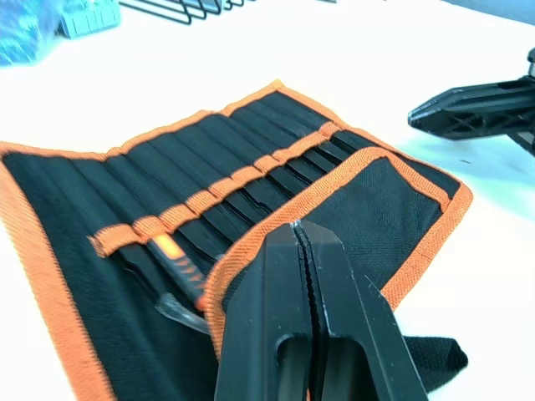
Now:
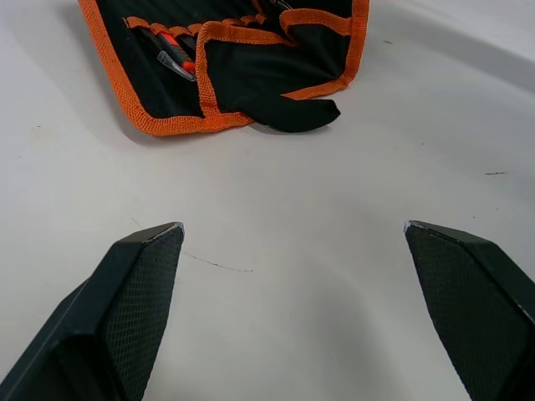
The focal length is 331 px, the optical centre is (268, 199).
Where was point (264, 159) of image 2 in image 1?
hidden
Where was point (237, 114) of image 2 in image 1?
hidden
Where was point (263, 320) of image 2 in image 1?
out of view
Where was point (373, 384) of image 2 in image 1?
out of view
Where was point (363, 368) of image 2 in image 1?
out of view
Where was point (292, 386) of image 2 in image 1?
out of view
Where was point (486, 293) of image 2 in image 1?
on the gripper
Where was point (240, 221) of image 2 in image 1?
out of view
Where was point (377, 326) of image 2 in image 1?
out of view
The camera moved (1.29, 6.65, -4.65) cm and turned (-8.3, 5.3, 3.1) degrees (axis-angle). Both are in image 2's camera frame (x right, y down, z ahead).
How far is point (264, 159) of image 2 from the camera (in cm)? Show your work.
In image 1: hidden, so can't triangulate
Depth ≈ 18.3 cm
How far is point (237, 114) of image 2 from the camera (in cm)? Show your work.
In image 1: hidden, so can't triangulate
Depth ≈ 19.4 cm
